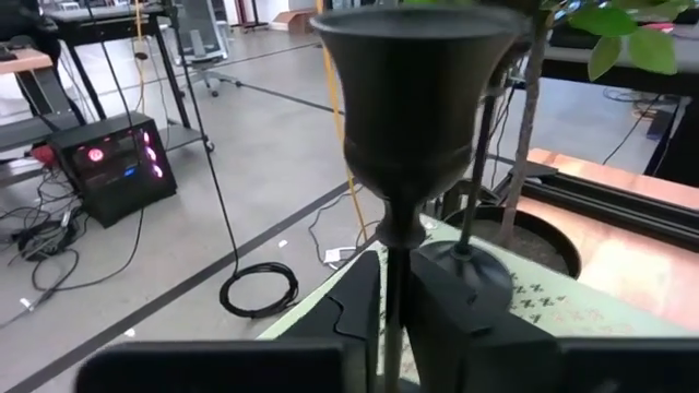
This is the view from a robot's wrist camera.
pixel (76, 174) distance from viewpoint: 181 centimetres
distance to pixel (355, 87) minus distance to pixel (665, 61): -13 centimetres
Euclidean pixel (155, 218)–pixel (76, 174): 43 centimetres
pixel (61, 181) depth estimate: 202 centimetres
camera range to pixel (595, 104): 304 centimetres
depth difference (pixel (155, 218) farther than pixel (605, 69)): 178 centimetres
